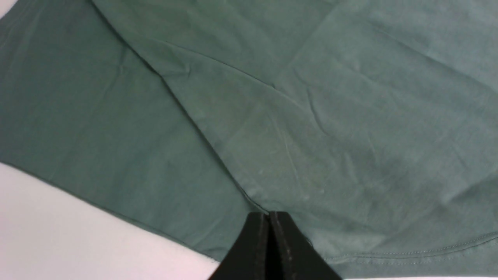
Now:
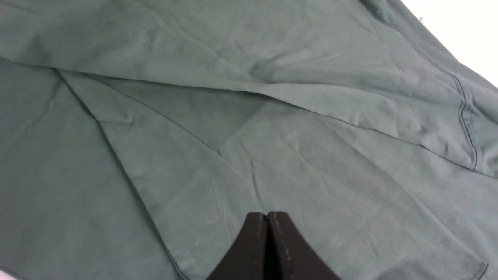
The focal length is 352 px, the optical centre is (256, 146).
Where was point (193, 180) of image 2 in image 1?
[251, 116]
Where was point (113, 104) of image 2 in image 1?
[171, 58]
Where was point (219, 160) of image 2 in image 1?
[274, 93]
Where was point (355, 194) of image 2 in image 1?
[432, 106]
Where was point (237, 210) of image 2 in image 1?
[298, 137]
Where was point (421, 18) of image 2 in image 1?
out of view
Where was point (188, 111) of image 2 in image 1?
[239, 50]
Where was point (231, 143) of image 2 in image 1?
[285, 74]
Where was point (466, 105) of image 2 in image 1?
out of view
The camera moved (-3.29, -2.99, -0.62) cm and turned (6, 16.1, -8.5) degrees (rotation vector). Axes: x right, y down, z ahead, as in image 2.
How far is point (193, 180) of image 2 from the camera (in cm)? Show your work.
Same point in image 1: (251, 116)
Lens distortion: small
Without the rotation = (251, 116) rotated by (-6, -16.1, 8.5) degrees = (151, 145)
Parallax in x = 151 - 193 = -42 px
Pixels from centre = 151 - 256 = -105 px
Depth = (focal length * move right - pixels from centre * move ahead) / parallax = (352 * (-3.29) - (-105) * (-0.62)) / (-42) = (-1158.08 - 65.1) / (-42) = -1223.18 / (-42) = 29.1 cm
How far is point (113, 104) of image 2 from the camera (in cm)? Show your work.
Same point in image 1: (171, 58)
Lens distortion: small
Without the rotation = (171, 58) rotated by (-6, -16.1, 8.5) degrees = (73, 69)
Parallax in x = 73 - 113 = -40 px
Pixels from centre = 73 - 256 = -183 px
Depth = (focal length * move right - pixels from centre * move ahead) / parallax = (352 * (-3.29) - (-183) * (-0.62)) / (-40) = (-1158.08 - 113.46) / (-40) = -1271.54 / (-40) = 31.8 cm
